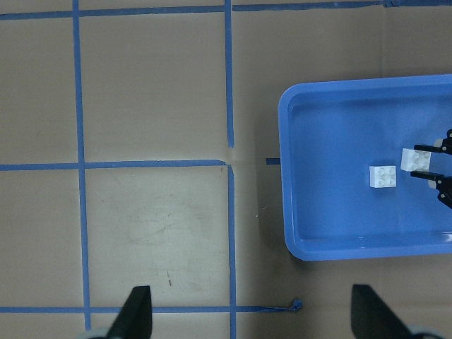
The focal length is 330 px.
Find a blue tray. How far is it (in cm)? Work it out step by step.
Location: (342, 127)
Edges: (364, 79), (373, 256)
Span in the image = √((373 − 364)² + (256 − 79)²) = 177 px
Physical span ≈ 26.5 cm
Distance from the camera = focal length × physical span ÷ span in the image = 330 × 26.5 ÷ 177 = 49.4 cm
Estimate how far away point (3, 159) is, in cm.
53.8
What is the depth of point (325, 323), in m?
0.54
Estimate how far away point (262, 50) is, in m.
0.52
